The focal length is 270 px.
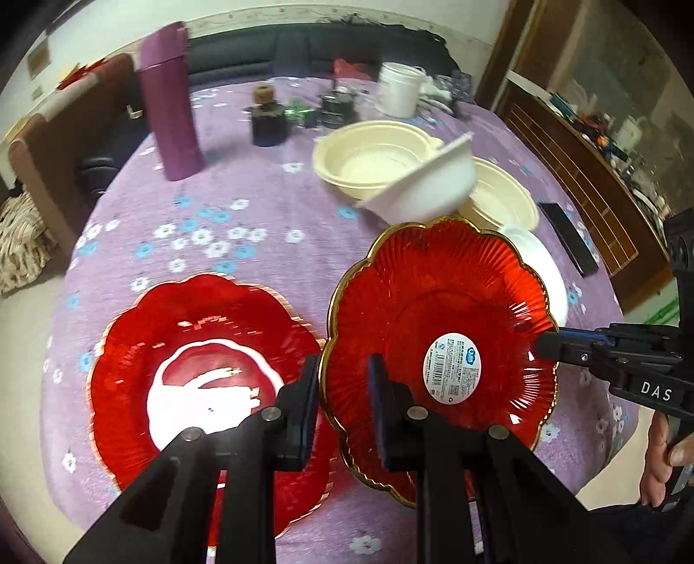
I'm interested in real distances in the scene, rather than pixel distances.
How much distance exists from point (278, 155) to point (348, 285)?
12.37 inches

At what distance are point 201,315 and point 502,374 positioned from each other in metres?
0.238

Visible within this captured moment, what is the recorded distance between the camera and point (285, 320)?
188 mm

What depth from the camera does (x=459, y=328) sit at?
6.27 inches

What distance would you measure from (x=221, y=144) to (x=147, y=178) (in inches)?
5.21

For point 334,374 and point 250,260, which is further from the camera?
point 250,260

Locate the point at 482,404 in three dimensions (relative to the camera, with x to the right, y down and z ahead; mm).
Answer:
(89, 74, 147)

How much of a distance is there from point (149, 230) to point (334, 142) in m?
0.263

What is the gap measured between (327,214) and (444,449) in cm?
27.4

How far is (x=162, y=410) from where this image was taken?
172 millimetres

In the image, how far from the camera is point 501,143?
1.545 ft

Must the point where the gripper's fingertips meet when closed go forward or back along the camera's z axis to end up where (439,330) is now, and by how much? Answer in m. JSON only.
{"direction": "forward", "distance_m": 0.025}

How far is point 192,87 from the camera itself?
91.2 cm

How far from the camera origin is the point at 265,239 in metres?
0.270

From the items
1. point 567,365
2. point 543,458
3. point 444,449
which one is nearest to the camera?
point 444,449

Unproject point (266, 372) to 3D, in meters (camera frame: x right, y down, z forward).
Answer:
(-0.066, 0.066, 0.205)

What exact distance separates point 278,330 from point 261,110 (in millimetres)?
332

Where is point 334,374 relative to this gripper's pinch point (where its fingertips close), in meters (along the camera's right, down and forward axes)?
(-0.005, 0.001, -0.018)

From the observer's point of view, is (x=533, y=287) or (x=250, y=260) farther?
(x=250, y=260)

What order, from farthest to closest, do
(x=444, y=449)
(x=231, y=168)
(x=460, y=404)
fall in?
(x=231, y=168) > (x=460, y=404) > (x=444, y=449)

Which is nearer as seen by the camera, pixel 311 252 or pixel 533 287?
pixel 533 287

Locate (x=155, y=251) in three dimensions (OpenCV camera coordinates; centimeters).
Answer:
(-21.5, -4.5, 24.3)

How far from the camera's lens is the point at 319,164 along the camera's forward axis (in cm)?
28.4

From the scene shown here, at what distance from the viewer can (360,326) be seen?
0.129 metres

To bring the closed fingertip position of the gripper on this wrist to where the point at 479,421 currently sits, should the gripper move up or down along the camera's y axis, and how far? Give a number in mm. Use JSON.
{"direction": "down", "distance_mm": 48}

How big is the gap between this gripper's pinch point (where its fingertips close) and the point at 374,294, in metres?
0.037

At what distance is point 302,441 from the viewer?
71 mm
